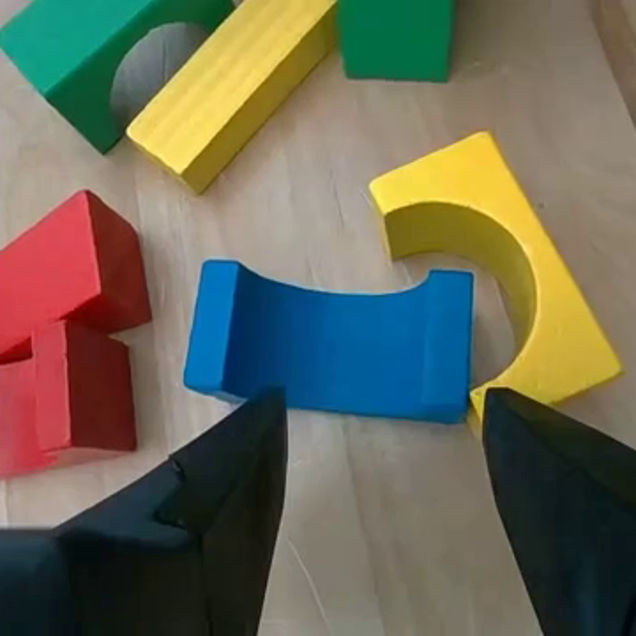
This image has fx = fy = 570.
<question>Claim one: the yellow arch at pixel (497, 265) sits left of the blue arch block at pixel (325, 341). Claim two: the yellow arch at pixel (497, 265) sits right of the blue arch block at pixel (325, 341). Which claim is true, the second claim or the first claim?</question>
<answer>the second claim</answer>
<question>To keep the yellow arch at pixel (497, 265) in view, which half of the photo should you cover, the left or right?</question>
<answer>left</answer>
